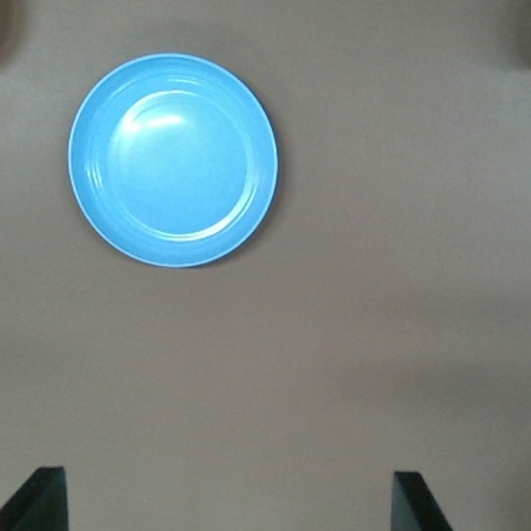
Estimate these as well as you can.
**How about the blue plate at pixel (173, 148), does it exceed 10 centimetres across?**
Yes.

